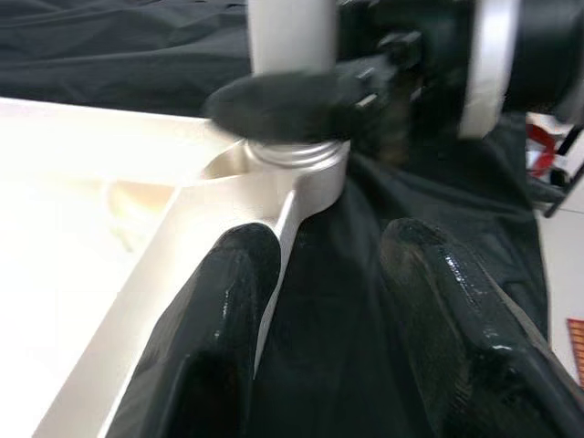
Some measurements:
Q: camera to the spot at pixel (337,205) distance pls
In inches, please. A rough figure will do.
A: 7
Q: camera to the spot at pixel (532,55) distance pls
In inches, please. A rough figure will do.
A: 4
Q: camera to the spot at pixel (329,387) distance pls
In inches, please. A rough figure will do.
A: 5
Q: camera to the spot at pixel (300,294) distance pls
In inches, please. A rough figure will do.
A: 6
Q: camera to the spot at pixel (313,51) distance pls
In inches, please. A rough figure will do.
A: 5
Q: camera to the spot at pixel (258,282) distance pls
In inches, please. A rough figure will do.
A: 3
